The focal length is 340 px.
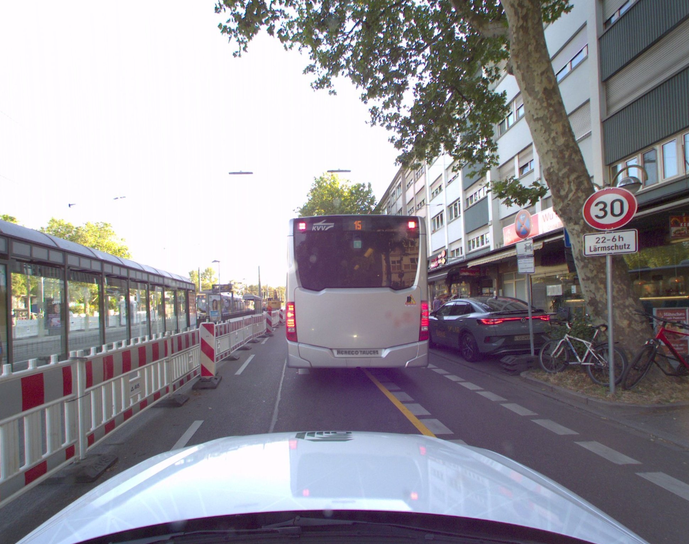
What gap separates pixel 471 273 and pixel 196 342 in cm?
1746

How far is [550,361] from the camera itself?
6.79m

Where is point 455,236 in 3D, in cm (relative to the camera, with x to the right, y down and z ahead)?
(786, -247, 2566)

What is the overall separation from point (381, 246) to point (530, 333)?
14.8 ft

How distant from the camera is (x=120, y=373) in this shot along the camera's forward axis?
3.67 metres

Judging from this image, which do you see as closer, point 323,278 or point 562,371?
point 323,278

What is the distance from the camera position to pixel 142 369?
423 cm

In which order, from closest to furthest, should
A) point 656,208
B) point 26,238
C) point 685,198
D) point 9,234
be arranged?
point 9,234 < point 26,238 < point 685,198 < point 656,208

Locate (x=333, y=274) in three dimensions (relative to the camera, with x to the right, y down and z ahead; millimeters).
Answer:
(-213, 53, 5998)

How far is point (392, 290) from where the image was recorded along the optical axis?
6.01m

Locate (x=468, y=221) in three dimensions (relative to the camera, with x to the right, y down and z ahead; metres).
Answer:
(7.80, -3.11, 22.84)

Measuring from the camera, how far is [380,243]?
19.9ft

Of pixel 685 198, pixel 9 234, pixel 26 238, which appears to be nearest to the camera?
pixel 9 234

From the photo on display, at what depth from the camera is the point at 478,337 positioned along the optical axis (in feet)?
27.3

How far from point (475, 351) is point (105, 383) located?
767 cm

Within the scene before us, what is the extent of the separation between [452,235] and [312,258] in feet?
72.0

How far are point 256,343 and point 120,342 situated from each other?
9425 millimetres

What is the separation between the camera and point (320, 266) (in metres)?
5.94

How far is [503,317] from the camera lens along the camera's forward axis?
8.15 metres

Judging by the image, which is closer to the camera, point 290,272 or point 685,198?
point 290,272

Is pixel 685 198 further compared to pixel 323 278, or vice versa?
pixel 685 198

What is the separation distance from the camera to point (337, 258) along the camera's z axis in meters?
6.03

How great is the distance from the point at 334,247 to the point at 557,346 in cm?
459
